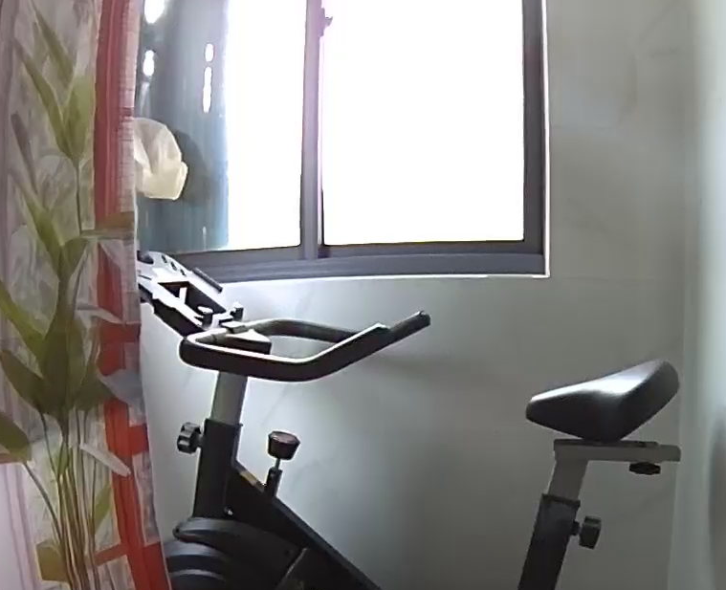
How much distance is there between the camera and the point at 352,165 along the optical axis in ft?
5.185

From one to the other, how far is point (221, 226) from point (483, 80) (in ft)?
2.248

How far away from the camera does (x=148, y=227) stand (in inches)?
64.40

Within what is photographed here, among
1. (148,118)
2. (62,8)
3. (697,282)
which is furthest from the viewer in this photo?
(148,118)

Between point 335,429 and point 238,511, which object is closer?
point 238,511

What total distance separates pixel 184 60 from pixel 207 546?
1.196 meters

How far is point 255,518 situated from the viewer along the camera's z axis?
1170mm

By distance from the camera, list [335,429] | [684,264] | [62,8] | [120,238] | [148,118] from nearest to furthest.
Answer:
[62,8], [120,238], [684,264], [335,429], [148,118]

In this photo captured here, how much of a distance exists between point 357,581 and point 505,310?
1.902 ft

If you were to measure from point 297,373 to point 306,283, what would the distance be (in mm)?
547

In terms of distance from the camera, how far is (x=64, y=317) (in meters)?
0.891

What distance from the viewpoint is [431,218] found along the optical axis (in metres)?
1.550

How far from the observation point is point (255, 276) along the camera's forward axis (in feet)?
5.191

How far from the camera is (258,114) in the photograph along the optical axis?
65.28 inches

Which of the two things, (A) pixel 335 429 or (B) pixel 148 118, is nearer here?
(A) pixel 335 429

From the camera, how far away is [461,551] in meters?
1.363

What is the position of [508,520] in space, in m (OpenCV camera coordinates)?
(0.286, 0.444, 1.341)

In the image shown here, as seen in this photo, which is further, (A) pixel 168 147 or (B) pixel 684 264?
(A) pixel 168 147

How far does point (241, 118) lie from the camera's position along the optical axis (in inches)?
65.94

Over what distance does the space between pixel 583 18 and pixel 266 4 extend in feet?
2.513

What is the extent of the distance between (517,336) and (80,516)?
0.852 m

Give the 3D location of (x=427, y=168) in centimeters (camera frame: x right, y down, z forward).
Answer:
(13.3, -27.9, 154.9)

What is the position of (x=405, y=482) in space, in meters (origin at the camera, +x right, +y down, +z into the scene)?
(0.082, 0.374, 1.394)
